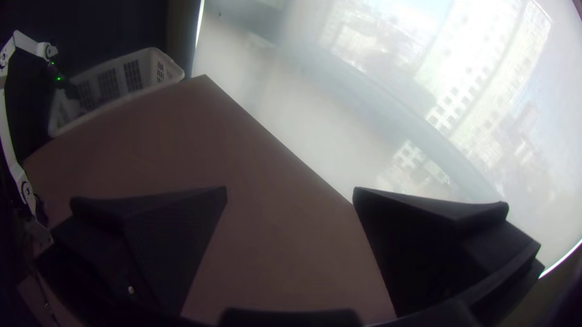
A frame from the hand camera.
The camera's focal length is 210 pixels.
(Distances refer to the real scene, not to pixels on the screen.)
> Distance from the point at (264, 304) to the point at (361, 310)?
Approximately 20 centimeters
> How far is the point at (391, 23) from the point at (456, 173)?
Approximately 44 centimeters
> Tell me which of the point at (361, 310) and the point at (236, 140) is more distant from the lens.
The point at (236, 140)
